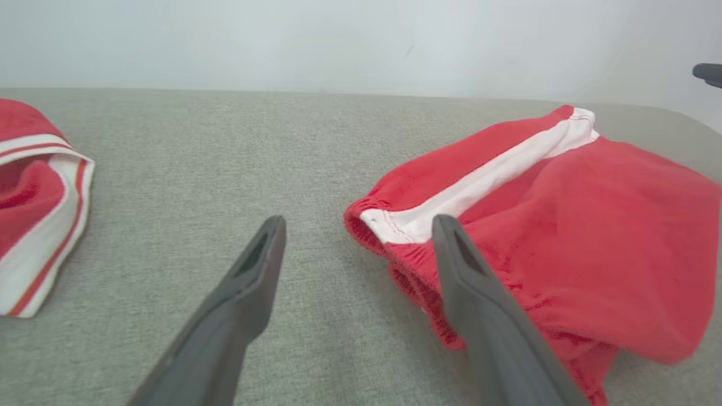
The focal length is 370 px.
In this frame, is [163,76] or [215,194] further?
[163,76]

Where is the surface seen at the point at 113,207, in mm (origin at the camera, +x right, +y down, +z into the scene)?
(-136, 2, 195)

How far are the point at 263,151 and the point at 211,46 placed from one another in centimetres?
27.5

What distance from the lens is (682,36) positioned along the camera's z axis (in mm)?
658

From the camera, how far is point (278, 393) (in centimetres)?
14.3

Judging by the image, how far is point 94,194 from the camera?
0.200m

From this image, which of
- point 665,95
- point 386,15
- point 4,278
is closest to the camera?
point 4,278

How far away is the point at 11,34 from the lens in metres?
0.379

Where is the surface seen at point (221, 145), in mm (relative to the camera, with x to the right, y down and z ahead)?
(-99, -41, 258)

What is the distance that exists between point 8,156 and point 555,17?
0.673m

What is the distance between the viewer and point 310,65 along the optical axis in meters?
0.507

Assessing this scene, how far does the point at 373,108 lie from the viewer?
1.173 ft

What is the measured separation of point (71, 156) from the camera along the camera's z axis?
199mm

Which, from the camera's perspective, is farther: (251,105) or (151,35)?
(151,35)

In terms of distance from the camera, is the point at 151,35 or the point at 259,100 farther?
the point at 151,35

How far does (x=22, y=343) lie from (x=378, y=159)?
228 millimetres

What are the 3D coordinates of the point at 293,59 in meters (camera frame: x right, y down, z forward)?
(-0.091, -0.194, 0.495)

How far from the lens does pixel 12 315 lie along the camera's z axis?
142mm

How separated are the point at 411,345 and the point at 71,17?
49.0 cm

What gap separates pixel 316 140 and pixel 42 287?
0.632ft

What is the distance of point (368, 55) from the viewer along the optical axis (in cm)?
52.2

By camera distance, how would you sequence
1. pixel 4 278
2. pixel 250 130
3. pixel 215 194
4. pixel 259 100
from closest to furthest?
1. pixel 4 278
2. pixel 215 194
3. pixel 250 130
4. pixel 259 100

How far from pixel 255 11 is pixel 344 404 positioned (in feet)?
1.483
